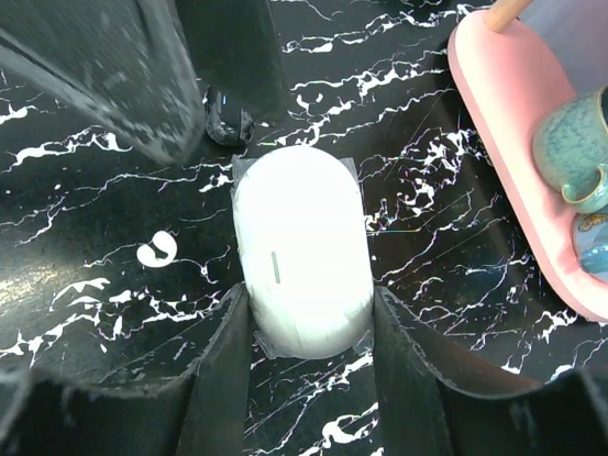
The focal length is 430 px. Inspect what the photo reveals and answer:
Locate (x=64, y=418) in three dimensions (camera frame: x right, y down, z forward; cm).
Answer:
(-2.5, 2.0, 4.5)

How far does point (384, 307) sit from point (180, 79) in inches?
3.25

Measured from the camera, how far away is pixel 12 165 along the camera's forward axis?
1.014ft

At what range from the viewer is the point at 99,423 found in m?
0.05

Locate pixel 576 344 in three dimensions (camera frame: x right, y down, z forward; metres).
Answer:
(0.288, 0.123, 0.439)

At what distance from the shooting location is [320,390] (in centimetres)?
33.1

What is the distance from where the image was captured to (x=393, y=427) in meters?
0.12

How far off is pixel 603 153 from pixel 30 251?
48.2 cm

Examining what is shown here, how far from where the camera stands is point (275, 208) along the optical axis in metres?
0.12

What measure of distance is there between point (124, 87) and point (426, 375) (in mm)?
75

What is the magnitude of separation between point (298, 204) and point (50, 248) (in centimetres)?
24.9

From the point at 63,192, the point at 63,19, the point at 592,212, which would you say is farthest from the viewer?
the point at 592,212

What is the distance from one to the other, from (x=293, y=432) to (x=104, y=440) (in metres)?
0.29

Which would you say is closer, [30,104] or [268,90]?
[268,90]

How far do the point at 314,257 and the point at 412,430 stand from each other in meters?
0.05

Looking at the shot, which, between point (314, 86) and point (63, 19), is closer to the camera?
point (63, 19)

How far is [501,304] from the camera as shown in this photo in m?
0.42

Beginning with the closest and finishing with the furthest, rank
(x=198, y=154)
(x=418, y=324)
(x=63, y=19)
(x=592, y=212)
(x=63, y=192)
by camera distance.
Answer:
(x=63, y=19)
(x=418, y=324)
(x=63, y=192)
(x=198, y=154)
(x=592, y=212)

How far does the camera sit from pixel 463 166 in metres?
0.47

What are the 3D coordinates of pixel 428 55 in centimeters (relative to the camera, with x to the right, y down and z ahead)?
(14.7, -20.3, 50.6)

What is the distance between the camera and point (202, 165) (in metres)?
0.36

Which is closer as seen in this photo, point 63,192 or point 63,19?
point 63,19

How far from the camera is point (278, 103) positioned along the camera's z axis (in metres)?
0.16
